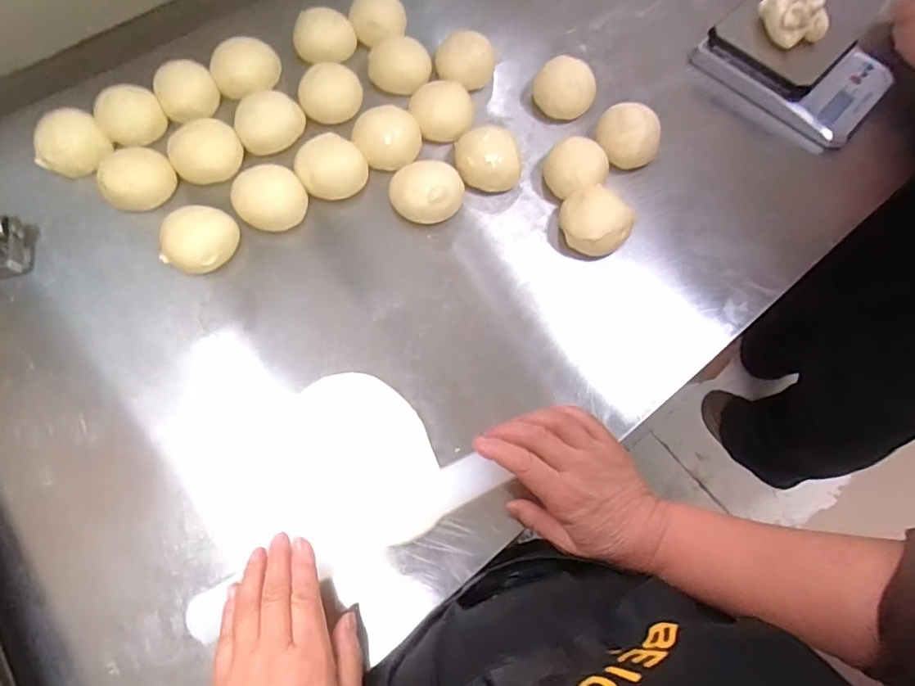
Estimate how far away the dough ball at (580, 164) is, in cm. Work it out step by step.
Edges: (543, 180), (605, 153)
Actual span ~ 6.7 cm
Apparent span = sqrt((605 - 543)**2 + (180 - 153)**2) = 68 px
Focal length ~ 540 px
Depth = focal length * actual span / apparent span = 540 * 6.7 / 68 = 53.2 cm
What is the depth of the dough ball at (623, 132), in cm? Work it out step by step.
Edges: (627, 102), (627, 171)
Actual span ~ 7.1 cm
Apparent span = 171 - 102 = 69 px
Depth = focal length * actual span / apparent span = 540 * 7.1 / 69 = 55.6 cm
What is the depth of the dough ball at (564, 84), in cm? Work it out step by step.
Edges: (564, 55), (564, 121)
Actual span ~ 7.1 cm
Apparent span = 121 - 55 = 66 px
Depth = focal length * actual span / apparent span = 540 * 7.1 / 66 = 58.1 cm
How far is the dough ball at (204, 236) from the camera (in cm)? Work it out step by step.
Edges: (158, 240), (240, 240)
Actual span ~ 7.5 cm
Apparent span = 240 - 158 = 82 px
Depth = focal length * actual span / apparent span = 540 * 7.5 / 82 = 49.4 cm
